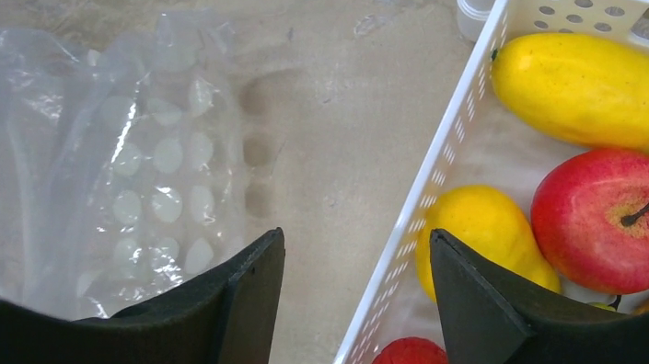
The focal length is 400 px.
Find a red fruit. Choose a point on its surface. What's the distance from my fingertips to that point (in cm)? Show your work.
Where the fingertips would meet: pixel (356, 246), depth ≈ 14.8 cm
Red fruit: pixel (616, 255), depth ≈ 18.9 cm
Forward = object depth − fingertip depth = 18.9 − 14.8 = 4.1 cm
Right of the fingertips ≈ 12.3 cm
Down from the fingertips ≈ 1.2 cm
Distance = √(forward² + right² + down²) = √(4.1² + 12.3² + 1.2²) = 13.0 cm
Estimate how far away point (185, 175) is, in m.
0.328
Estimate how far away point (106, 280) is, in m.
0.343
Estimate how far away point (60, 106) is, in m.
0.336
